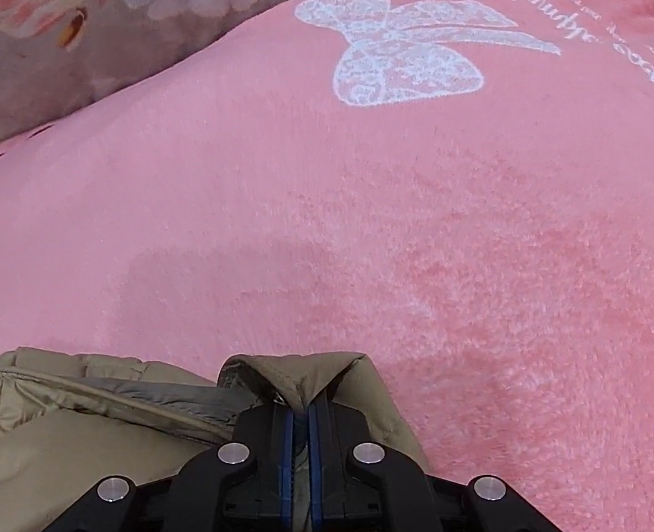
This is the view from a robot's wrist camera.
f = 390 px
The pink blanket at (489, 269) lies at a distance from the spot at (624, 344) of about 2.4 in.
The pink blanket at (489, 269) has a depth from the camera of 5.5 in.
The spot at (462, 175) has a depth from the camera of 6.9 in.
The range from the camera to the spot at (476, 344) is 4.8 in.
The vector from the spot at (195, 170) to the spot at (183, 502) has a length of 7.8 in.
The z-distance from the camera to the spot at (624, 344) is 4.3 in.
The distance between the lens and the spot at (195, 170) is 8.7 in.
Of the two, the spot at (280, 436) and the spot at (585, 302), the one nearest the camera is the spot at (280, 436).
